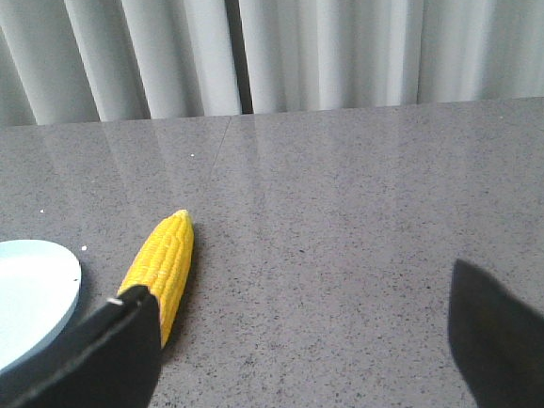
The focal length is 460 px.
1. Depth reading at the corn?
39.0 cm.
2. How far does the hand have to reach forward to get level with the plate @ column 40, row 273?
30.0 cm.
3. lateral offset of the corn from the gripper fingers?
Left by 12.0 cm.
